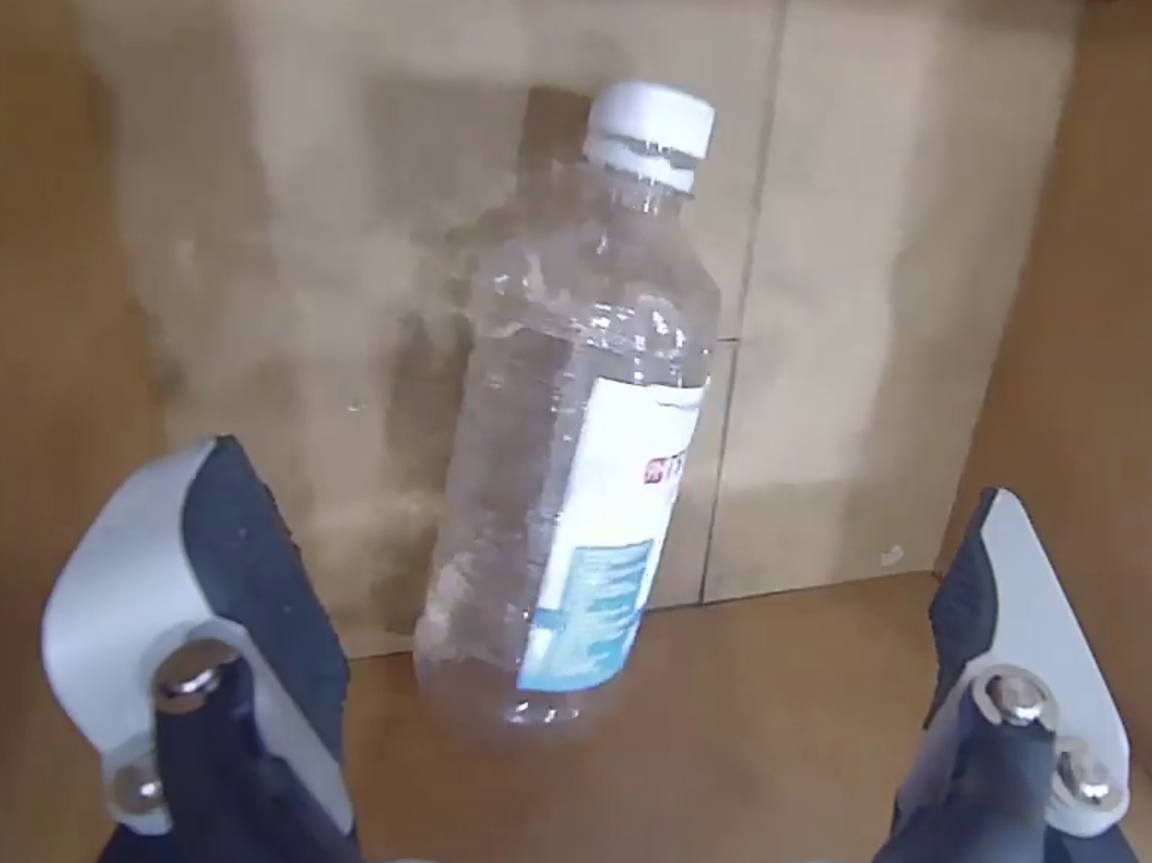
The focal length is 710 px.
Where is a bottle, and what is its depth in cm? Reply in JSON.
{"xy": [587, 325], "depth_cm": 16.2}
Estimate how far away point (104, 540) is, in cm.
9.0
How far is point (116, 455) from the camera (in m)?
0.16
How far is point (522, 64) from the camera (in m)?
0.19
